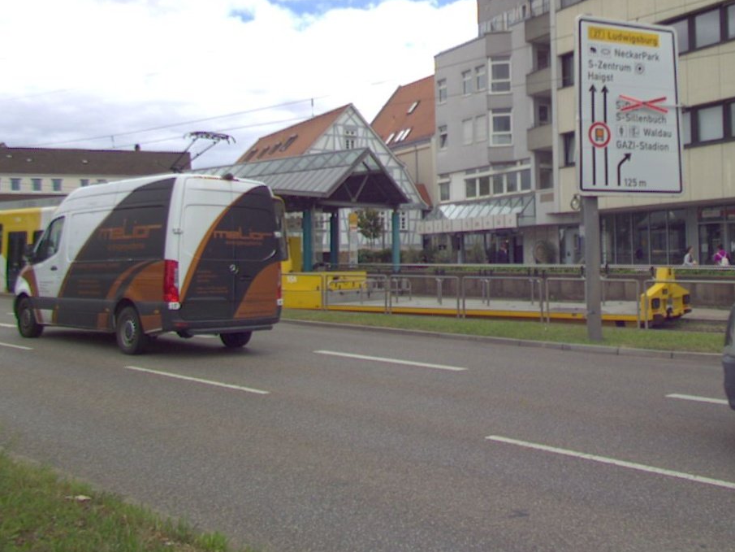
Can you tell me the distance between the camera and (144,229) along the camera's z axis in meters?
12.2

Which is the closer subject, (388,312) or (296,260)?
(296,260)

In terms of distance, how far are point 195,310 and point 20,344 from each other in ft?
16.1

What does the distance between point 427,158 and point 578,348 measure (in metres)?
47.2

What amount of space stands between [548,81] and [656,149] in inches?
1109

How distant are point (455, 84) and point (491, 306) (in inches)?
1228

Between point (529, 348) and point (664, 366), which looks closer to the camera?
point (664, 366)

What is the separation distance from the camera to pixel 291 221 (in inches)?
467

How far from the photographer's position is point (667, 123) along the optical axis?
13.6 meters

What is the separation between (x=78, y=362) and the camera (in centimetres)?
1198

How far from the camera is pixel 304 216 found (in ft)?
39.5

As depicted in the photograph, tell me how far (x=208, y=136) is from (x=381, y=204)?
8.93m

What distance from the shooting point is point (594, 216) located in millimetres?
39800

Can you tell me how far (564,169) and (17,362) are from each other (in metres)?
31.4

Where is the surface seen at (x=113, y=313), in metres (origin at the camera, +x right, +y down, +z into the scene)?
(-3.71, 0.52, 12.61)

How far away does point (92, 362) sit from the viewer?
11.9m

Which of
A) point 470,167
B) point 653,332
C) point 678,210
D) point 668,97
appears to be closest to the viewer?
point 668,97

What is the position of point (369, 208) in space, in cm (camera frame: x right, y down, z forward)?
(16, -254, 3150)

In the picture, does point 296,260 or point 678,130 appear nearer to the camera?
point 296,260

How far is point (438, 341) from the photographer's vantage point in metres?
15.3

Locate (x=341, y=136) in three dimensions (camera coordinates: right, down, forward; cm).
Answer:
(-173, -953, 5706)

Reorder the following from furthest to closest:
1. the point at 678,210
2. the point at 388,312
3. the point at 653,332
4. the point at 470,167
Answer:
the point at 470,167
the point at 678,210
the point at 388,312
the point at 653,332

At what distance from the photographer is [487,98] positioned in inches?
1736
